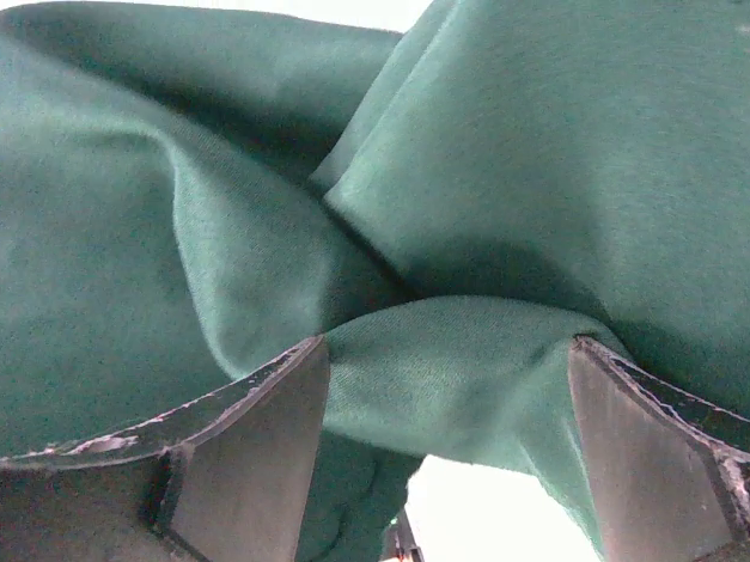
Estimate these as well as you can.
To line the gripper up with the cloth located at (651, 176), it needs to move 1.8 inches right.
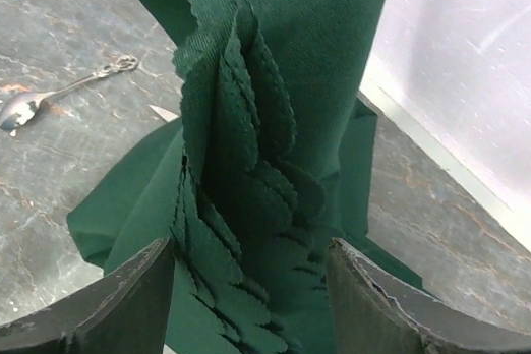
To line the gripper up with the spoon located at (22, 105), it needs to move 9.7 inches left.
